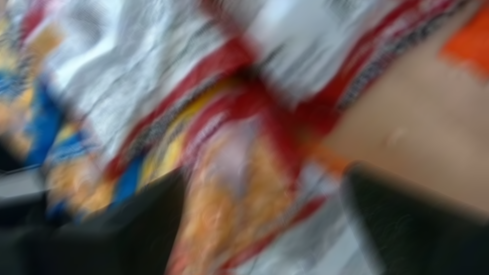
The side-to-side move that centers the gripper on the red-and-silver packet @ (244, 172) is 1 cm left.
